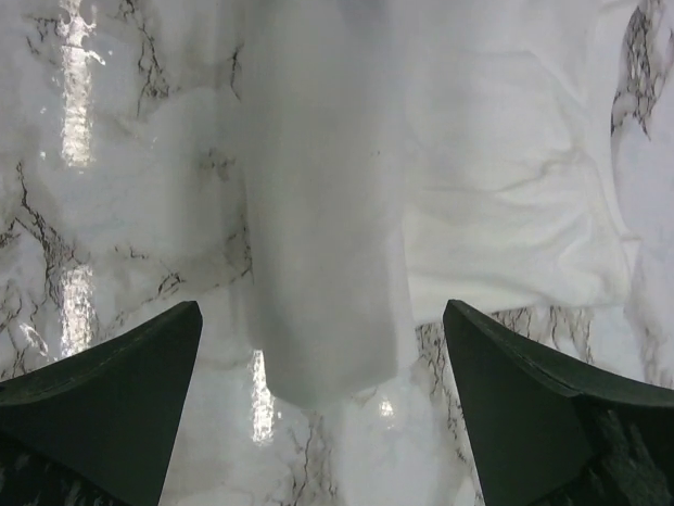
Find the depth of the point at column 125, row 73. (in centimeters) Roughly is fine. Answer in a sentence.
Its depth is about 19 centimeters.

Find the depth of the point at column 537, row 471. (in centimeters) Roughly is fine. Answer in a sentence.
Its depth is about 8 centimeters.

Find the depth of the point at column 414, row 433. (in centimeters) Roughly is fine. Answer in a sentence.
Its depth is about 25 centimeters.

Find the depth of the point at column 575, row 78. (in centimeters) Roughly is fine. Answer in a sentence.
Its depth is about 26 centimeters.

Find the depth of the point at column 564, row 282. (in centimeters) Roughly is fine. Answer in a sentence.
Its depth is about 27 centimeters.

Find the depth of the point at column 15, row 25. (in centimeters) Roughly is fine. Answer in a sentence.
Its depth is about 18 centimeters.

